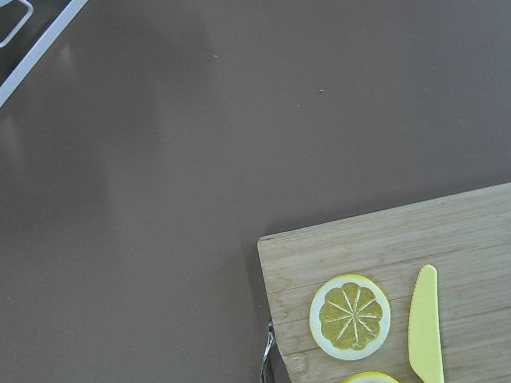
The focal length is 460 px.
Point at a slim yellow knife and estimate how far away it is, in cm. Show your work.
Position in the image: (425, 348)
Endpoints: (409, 326), (438, 324)
Apparent size = √((438 - 409)² + (326 - 324)²) = 29 px
Physical size ≈ 2.1 cm
Depth = focal length × physical size / apparent size = 460 × 2.1 / 29 = 33.3 cm
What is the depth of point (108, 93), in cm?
37.5
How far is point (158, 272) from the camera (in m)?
0.355
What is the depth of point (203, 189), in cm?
36.2
